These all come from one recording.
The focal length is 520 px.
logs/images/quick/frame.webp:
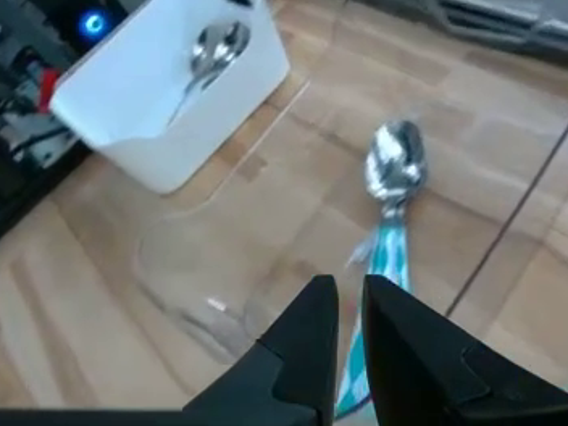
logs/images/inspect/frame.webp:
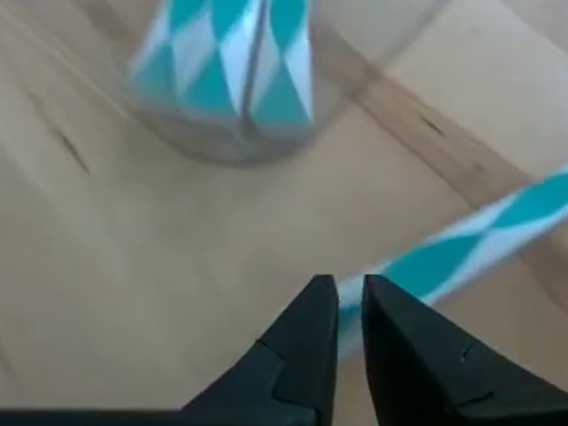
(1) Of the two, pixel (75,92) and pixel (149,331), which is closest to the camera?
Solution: pixel (149,331)
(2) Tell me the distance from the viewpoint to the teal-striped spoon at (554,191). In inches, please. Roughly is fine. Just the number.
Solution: 5
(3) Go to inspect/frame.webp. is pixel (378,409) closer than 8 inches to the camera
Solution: yes
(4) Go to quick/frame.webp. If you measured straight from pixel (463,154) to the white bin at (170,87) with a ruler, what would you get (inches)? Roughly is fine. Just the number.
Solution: 13
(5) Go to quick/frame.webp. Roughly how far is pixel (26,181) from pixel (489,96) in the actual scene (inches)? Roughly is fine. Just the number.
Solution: 18
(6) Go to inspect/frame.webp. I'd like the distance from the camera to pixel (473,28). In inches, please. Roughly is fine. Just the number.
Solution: 6
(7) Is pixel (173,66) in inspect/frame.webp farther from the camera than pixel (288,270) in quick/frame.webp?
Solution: no
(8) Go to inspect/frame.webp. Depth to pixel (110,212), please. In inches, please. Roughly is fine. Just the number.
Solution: 5
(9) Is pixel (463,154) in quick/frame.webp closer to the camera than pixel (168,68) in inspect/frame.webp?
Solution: no
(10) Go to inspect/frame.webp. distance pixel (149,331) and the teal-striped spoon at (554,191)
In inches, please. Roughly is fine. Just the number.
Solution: 4
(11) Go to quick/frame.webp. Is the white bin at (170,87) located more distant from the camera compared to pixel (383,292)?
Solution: yes
